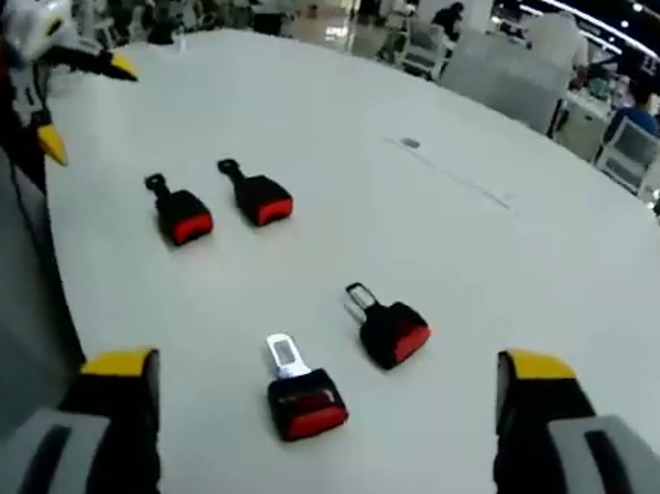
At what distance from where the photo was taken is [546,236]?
522 mm

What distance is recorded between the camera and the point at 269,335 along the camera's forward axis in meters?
0.276

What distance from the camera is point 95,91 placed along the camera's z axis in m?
0.569

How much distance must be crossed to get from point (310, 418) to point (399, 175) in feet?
1.430

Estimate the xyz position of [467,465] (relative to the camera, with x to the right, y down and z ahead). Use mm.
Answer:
(123, 194, 216)

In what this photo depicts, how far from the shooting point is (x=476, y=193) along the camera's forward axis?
1.856ft

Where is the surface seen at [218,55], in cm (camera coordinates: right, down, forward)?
(-39.1, -67.7, 94.8)

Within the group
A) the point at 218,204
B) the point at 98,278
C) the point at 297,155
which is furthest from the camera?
the point at 297,155

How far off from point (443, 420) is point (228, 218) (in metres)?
0.318

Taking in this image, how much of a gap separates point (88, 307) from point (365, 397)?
0.262m

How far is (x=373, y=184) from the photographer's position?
0.499 meters

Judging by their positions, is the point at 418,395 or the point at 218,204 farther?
the point at 218,204

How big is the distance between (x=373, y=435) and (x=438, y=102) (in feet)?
3.560

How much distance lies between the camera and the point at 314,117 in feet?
2.131

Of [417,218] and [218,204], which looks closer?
[218,204]

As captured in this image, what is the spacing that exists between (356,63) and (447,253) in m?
1.148

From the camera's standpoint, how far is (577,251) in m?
0.519

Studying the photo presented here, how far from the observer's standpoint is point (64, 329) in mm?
216

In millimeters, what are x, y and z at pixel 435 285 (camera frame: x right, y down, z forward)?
(125, 47, 368)

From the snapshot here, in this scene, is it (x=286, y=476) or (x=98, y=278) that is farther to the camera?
(x=98, y=278)

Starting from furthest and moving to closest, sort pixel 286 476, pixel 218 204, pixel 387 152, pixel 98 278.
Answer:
1. pixel 387 152
2. pixel 218 204
3. pixel 98 278
4. pixel 286 476

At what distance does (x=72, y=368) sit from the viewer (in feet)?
0.641

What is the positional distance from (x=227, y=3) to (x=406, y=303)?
17.692 ft
